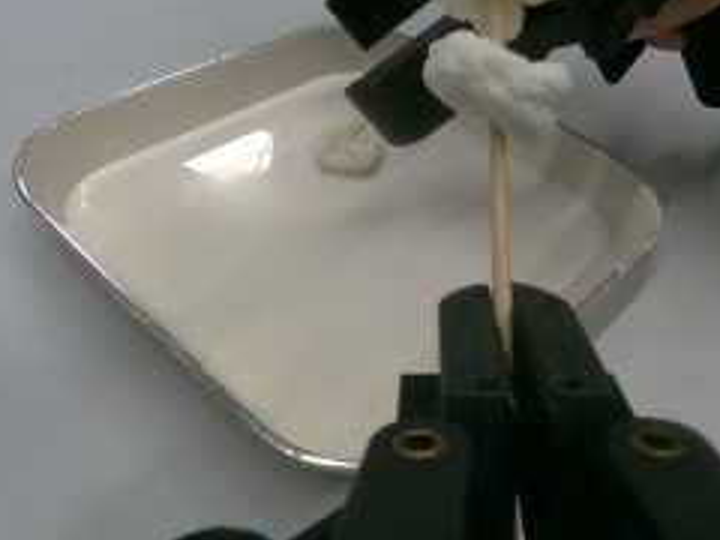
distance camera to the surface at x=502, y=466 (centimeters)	8
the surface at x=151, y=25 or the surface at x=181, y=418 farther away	surface at x=151, y=25
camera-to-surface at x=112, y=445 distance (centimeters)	15
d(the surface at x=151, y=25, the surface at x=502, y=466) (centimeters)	26
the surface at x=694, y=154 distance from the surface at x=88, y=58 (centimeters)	24
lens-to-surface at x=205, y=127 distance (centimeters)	23
